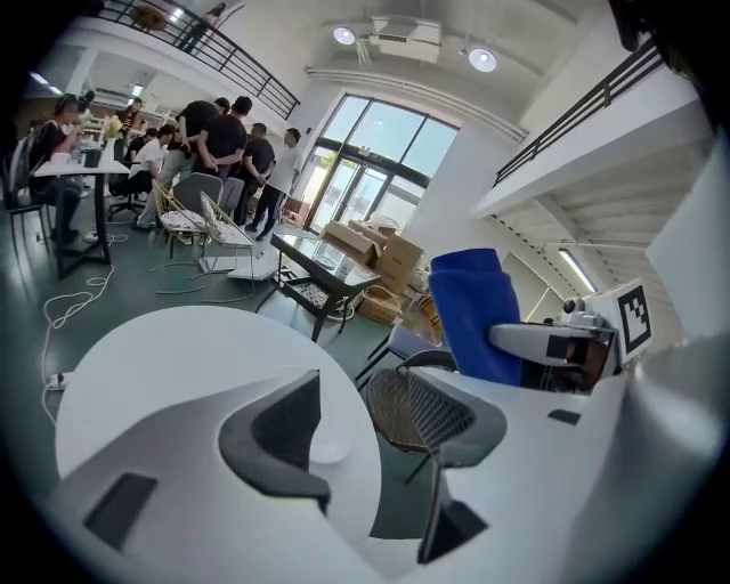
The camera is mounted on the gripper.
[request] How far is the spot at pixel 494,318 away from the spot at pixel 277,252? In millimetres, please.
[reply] Somewhere around 2446 millimetres.
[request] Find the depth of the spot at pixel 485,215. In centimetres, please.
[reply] I'd say 279 centimetres.
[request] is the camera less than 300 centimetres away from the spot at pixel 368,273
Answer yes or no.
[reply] yes
